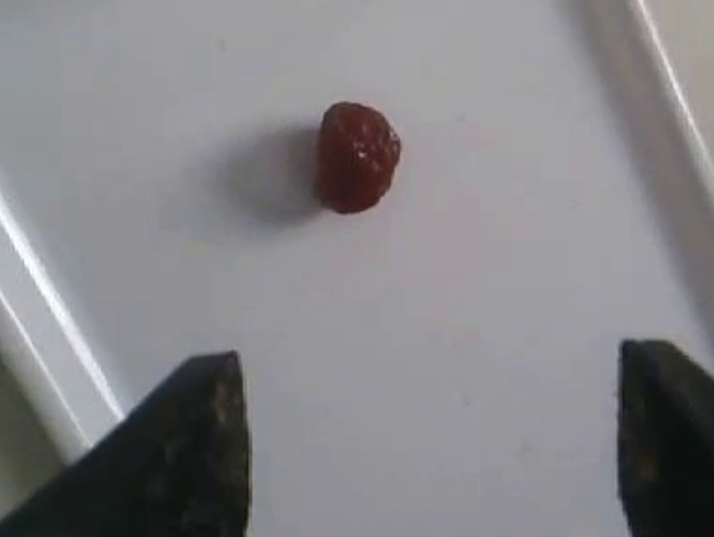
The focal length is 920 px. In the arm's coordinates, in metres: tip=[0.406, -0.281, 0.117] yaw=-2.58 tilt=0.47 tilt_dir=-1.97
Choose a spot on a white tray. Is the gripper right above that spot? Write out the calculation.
White tray: at (98, 98)
Where the gripper would land: (231, 249)
Gap right in the picture ~ -0.031 m
Gap up in the picture ~ 0.039 m
Picture right, in the arm's axes = (cos(yaw), sin(yaw)) = (cos(-2.58), sin(-2.58)) = (-0.846, -0.533)
Picture up, in the arm's axes = (-sin(yaw), cos(yaw)) = (0.533, -0.846)
Move = gap right * picture right + gap up * picture up = -0.031 * (-0.846, -0.533) + 0.039 * (0.533, -0.846) = (0.047, -0.016) m
Goal = tip + move = (0.406, -0.281) + (0.047, -0.016) = (0.453, -0.297) m
Distance to move = sqrt(0.047**2 + (-0.016)**2) = 0.050 m
Lined up (within 0.02 m)? 0.050 >= 0.02, so no
